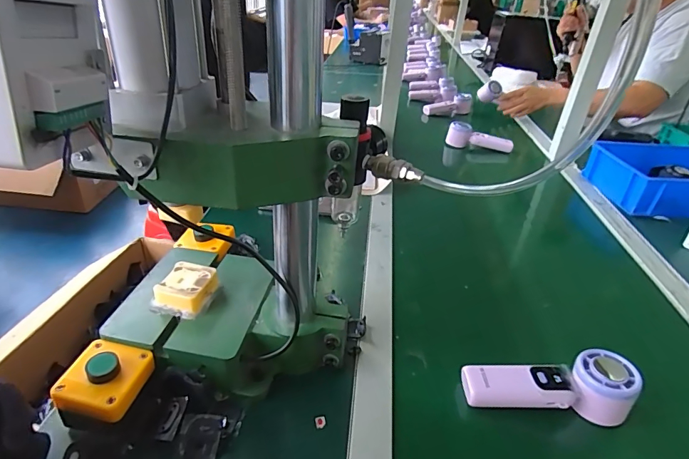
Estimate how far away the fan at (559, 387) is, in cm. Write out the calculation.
Edge pixels: (463, 367), (641, 393)
True size ≈ 18.8 cm
Apparent size = √((641 - 463)² + (393 - 367)²) = 180 px
Focal length ≈ 410 px
Distance from the camera = focal length · true size / apparent size = 410 · 18.8 / 180 = 42.8 cm
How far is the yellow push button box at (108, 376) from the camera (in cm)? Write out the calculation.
Edge pixels: (51, 399), (153, 354)
True size ≈ 11.0 cm
Apparent size = √((153 - 51)² + (399 - 354)²) = 111 px
Distance from the camera = focal length · true size / apparent size = 410 · 11.0 / 111 = 40.6 cm
